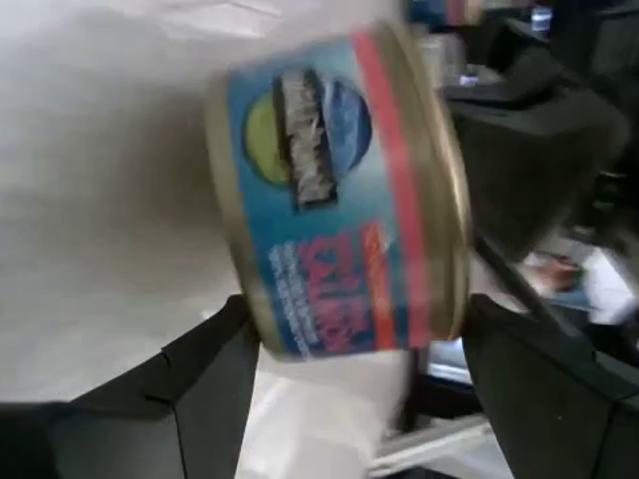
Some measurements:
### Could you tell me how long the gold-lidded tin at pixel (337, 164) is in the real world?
roughly 65 mm

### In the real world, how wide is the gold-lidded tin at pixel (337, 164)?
roughly 46 mm

